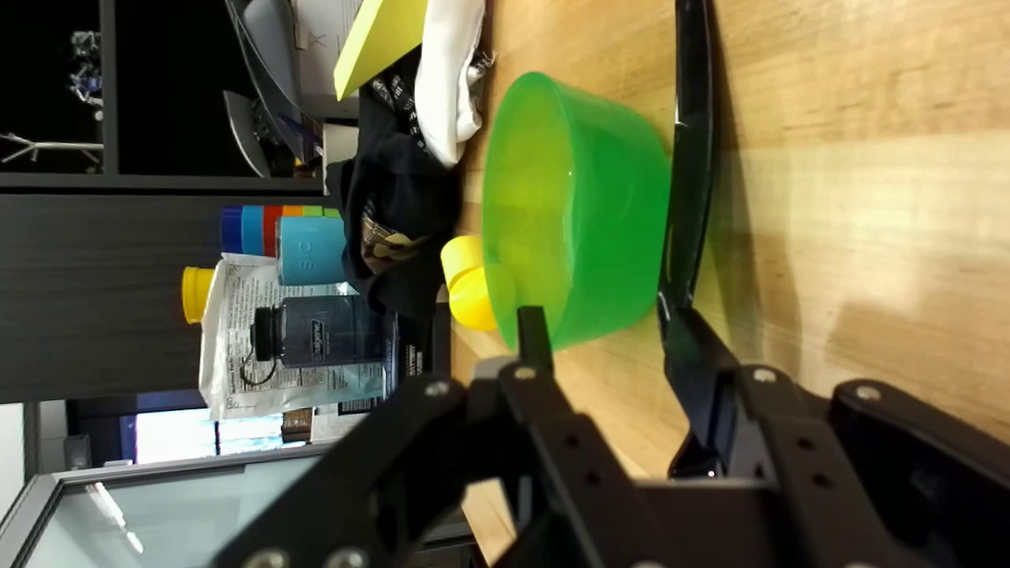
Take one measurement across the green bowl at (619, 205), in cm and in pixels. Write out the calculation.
Actual span ≈ 9.7 cm
Edge pixels: (558, 351), (586, 92)
Span in the image = √((586 − 558)² + (351 − 92)²) = 261 px
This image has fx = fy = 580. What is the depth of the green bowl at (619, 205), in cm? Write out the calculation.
Depth = focal length × actual span / span in the image = 580 × 9.7 / 261 = 21.6 cm
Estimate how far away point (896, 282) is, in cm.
13.9
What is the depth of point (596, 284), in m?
0.202
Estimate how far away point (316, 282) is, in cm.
69.9
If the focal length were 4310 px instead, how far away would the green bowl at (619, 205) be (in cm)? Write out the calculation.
Depth = focal length × actual span / span in the image = 4310 × 9.7 / 261 = 160.2 cm
